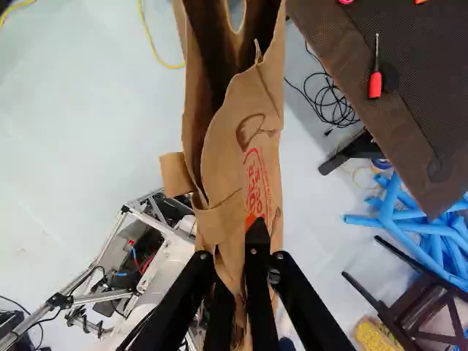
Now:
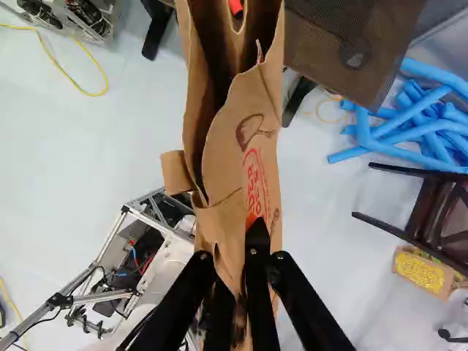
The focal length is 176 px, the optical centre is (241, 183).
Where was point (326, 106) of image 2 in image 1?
[363, 172]
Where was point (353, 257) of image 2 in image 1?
hidden
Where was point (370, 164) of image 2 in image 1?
[376, 237]
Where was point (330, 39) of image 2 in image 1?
[423, 147]
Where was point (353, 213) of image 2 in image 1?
[343, 273]
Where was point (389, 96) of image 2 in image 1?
hidden
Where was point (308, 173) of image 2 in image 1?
[322, 222]
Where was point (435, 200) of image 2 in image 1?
[424, 297]
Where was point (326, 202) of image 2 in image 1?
[325, 254]
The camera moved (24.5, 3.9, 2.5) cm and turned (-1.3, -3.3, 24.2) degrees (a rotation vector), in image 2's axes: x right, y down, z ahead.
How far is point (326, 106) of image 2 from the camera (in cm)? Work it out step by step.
Same point in image 1: (363, 172)
Lens distortion: small
Without the rotation = (363, 172) rotated by (1.3, 3.3, -24.2) degrees = (362, 114)
Shift in x = 362 - 326 = 36 px
Pixels from centre = 362 - 241 = 121 px
Depth = (focal length · move right - pixels from centre · move ahead) / shift = (176 · 24.5 - 121 · 2.5) / 36 = (4312 - 302.5) / 36 = 4009.5 / 36 = 111.4 cm
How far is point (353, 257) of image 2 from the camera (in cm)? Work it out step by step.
Same point in image 1: hidden, so can't triangulate
Depth ≈ 128.5 cm
